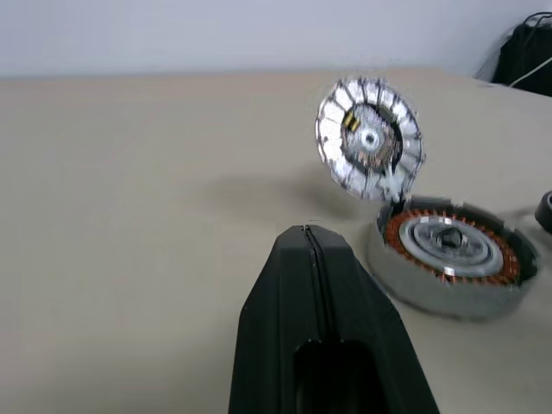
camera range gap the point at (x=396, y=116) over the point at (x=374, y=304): 7.1 inches
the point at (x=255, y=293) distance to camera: 2.9 inches
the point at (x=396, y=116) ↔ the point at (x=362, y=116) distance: 1.1 inches
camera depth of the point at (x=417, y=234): 8.2 inches
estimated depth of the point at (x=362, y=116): 9.3 inches
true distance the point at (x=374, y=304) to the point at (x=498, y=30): 52.0 inches
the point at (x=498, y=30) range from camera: 41.0 inches
